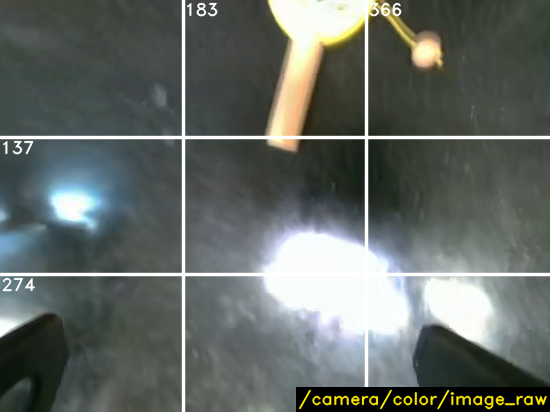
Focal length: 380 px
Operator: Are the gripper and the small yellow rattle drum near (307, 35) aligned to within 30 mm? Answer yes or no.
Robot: No
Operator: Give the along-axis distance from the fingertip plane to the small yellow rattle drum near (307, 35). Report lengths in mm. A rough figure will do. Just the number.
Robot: 115
